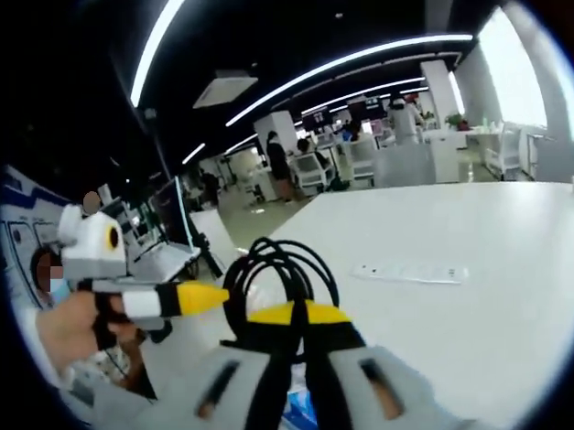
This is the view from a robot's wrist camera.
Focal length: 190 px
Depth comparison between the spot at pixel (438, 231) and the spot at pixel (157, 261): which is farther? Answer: The spot at pixel (157, 261)
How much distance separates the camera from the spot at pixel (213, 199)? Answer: About 550.3 centimeters
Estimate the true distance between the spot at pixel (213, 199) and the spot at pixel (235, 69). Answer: About 388.5 centimeters
